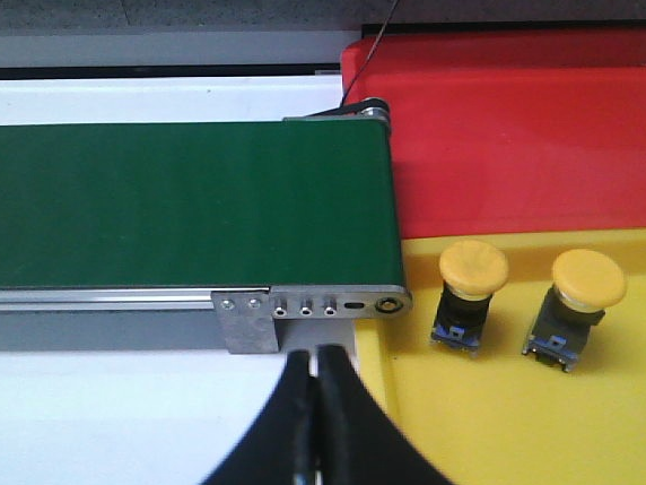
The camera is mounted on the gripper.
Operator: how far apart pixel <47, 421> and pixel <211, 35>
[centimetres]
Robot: They're about 37.4 centimetres apart.
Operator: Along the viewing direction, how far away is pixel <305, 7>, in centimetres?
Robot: Its depth is about 50.4 centimetres.
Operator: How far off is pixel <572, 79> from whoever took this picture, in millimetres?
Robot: Its depth is about 546 millimetres.
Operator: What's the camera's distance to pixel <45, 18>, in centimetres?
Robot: It's about 50.9 centimetres away.
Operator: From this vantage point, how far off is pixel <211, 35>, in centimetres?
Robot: The camera is 54.0 centimetres from pixel <211, 35>.
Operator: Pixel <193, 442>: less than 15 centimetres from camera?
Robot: No.
